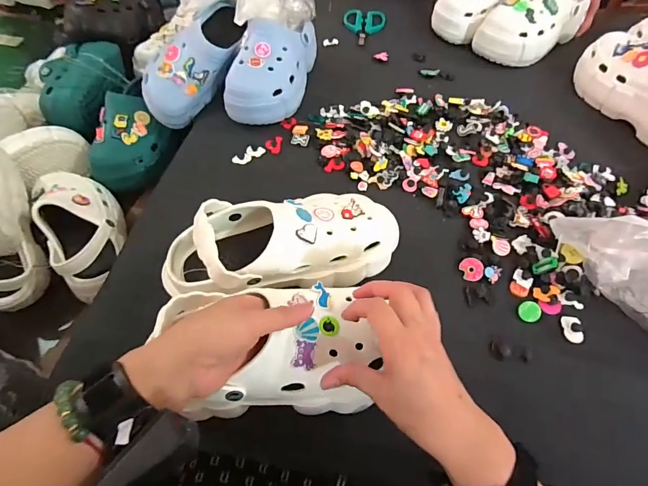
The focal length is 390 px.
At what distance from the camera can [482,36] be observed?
0.737m

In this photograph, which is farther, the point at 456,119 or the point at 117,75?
the point at 117,75

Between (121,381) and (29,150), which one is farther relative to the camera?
(29,150)

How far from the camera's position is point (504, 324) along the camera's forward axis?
18.05 inches

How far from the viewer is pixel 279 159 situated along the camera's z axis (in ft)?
2.015

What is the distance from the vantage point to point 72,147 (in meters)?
0.663

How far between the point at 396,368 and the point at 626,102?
0.634 meters

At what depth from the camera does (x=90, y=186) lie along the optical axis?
24.65 inches

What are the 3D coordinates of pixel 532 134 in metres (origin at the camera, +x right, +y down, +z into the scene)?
(0.336, -0.175, 0.634)

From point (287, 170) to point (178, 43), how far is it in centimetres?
28.8

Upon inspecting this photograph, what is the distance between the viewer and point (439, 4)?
30.60 inches

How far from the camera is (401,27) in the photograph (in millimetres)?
823

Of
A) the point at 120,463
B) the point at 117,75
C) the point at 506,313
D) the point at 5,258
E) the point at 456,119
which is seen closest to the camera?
the point at 120,463

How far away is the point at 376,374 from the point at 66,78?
2.485ft

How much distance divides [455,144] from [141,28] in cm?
75.8

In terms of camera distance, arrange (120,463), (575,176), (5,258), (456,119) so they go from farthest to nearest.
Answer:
1. (456,119)
2. (575,176)
3. (5,258)
4. (120,463)

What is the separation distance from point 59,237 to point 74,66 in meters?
0.392

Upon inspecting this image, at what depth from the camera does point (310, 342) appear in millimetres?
366

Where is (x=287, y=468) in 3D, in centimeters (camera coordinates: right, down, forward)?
(-5.2, 32.1, 55.9)

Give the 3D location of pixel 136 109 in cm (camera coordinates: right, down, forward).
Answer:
(-33.0, -23.5, 69.1)

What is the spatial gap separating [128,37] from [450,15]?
2.273 ft

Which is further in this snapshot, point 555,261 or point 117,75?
point 117,75

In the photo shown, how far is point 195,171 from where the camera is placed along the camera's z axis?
0.592 m
